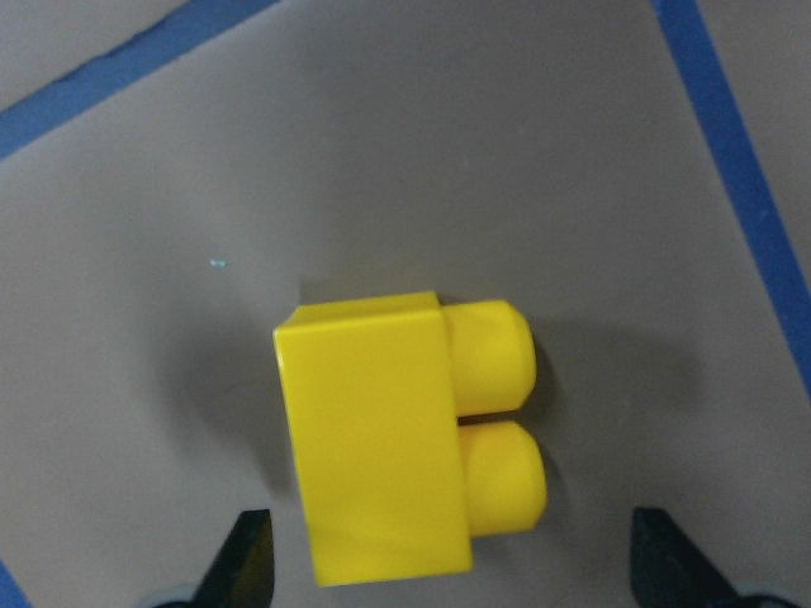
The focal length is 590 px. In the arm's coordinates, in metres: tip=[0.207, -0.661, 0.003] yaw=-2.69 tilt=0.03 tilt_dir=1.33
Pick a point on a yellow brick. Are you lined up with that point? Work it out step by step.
Yellow brick: pixel (393, 436)
Where the gripper would land: (454, 517)
Error right in the picture ≈ -0.015 m
Error up in the picture ≈ 0.032 m
Picture right, in the arm's axes = (cos(yaw), sin(yaw)) = (cos(-2.69), sin(-2.69)) = (-0.900, -0.436)
Picture up, in the arm's axes = (-sin(yaw), cos(yaw)) = (0.436, -0.900)
Move = error right × picture right + error up × picture up = -0.015 × (-0.900, -0.436) + 0.032 × (0.436, -0.900) = (0.027, -0.022) m
New position = tip + move = (0.207, -0.661) + (0.027, -0.022) = (0.234, -0.683) m
Distance to move = √(0.027² + (-0.022)²) = 0.035 m
Lined up (within 0.02 m)? 0.035 ≥ 0.02, so no
